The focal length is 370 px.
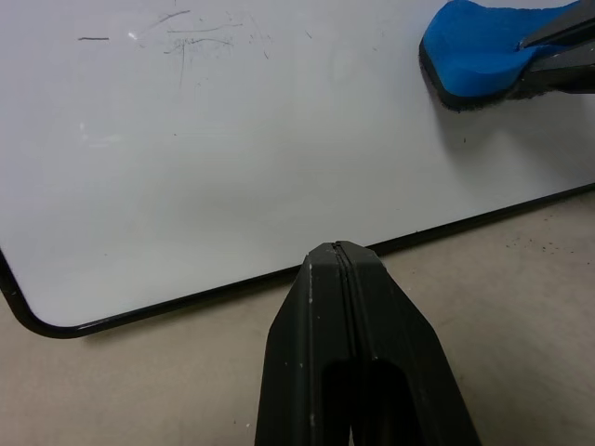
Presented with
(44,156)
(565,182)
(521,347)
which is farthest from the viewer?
(565,182)

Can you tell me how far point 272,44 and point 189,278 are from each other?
3.24 inches

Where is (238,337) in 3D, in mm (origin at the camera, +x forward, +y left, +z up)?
(129, 21, -40)

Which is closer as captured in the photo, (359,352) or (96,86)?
(359,352)

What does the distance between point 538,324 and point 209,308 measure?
0.404ft

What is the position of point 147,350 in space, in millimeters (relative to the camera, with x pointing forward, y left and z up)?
(125, 52, -44)

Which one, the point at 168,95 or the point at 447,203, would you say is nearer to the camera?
the point at 168,95

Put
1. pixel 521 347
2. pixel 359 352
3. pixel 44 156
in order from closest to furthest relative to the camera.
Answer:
pixel 359 352
pixel 44 156
pixel 521 347

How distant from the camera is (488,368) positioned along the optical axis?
0.125 meters

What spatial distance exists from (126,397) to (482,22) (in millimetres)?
172

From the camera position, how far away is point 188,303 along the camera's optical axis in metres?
0.129

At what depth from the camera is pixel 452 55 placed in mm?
121

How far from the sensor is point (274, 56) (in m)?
0.118

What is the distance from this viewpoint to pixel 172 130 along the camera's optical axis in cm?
11.3

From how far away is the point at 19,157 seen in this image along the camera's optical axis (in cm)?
10.2

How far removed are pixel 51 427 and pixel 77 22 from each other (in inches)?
4.72

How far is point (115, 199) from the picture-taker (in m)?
0.113

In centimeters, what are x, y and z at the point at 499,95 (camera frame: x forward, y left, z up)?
(12.9, -7.2, 4.6)

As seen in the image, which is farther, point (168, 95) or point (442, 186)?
point (442, 186)

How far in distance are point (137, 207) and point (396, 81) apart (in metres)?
0.100

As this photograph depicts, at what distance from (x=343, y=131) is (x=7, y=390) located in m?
0.140

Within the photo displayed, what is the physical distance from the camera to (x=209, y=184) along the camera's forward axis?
120 mm

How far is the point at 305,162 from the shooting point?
128 mm
